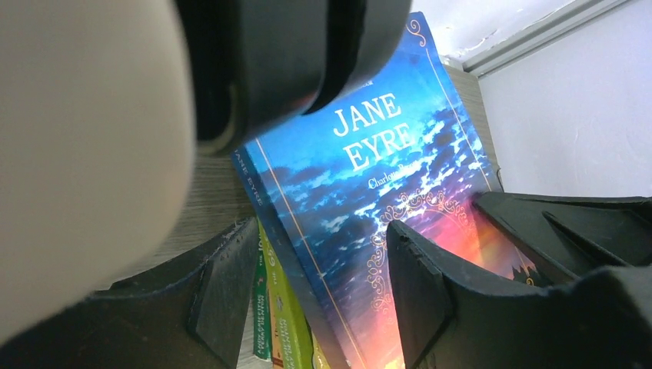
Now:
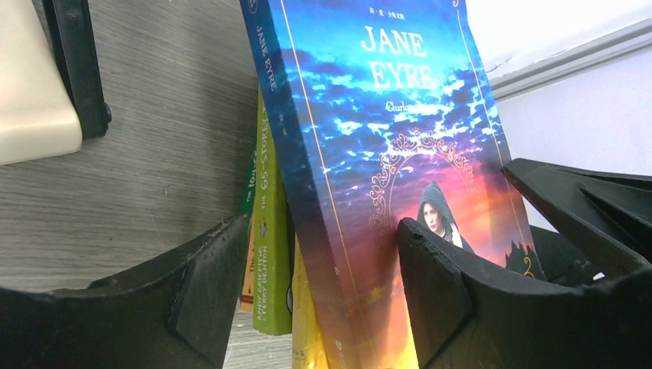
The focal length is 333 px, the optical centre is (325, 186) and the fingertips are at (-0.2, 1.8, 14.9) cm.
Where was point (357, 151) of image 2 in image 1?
[349, 243]
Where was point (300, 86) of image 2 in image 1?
[283, 204]
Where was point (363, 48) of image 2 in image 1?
[336, 135]
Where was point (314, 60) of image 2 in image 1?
[291, 171]
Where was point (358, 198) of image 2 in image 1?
[356, 288]
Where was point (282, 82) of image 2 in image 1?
[267, 202]
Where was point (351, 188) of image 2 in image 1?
[349, 282]
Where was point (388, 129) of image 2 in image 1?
[375, 207]
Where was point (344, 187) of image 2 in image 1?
[342, 284]
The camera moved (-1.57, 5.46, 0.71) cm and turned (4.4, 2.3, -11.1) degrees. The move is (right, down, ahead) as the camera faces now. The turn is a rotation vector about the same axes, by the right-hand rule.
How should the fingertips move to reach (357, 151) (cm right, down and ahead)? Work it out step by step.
In image 1: (349, 243)
Lens distortion: small
Without the rotation = (349, 243) rotated by (-4.4, -2.3, 11.1) degrees = (322, 272)
Shift in y = 272 - 151 = 121 px
Pixels from centre = 272 - 186 = 86 px
Depth = (focal length × move down - pixels from centre × move ahead) / shift = (333 × 5.46 - 86 × 0.71) / 121 = (1818.18 - 61.06) / 121 = 1757.12 / 121 = 14.5 cm
Right of the camera = (x - centre x) × depth / focal length = (357 - 325) × 14.5 / 333 = 1.4 cm
Down from the camera = (y - centre y) × depth / focal length = (151 - 186) × 14.5 / 333 = -1.5 cm
Offset = (right, down, depth) - fingertips = (1.4, -1.5, 14.5) - (-0.2, 1.8, 14.9) = (1.6, -3.3, -0.4) cm
Between the fingers? no
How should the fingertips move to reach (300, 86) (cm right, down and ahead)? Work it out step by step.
In image 1: (283, 204)
Lens distortion: small
Without the rotation = (283, 204) rotated by (-4.4, -2.3, 11.1) degrees = (264, 220)
Shift in y = 220 - 86 = 134 px
Pixels from centre = 220 - 186 = 34 px
Depth = (focal length × move down - pixels from centre × move ahead) / shift = (333 × 5.46 - 34 × 0.71) / 134 = (1818.18 - 24.14) / 134 = 1794.04 / 134 = 13.4 cm
Right of the camera = (x - centre x) × depth / focal length = (300 - 325) × 13.4 / 333 = -1.0 cm
Down from the camera = (y - centre y) × depth / focal length = (86 - 186) × 13.4 / 333 = -4.0 cm
Offset = (right, down, depth) - fingertips = (-1.0, -4.0, 13.4) - (-0.2, 1.8, 14.9) = (-0.8, -5.8, -1.5) cm
Between the fingers? no
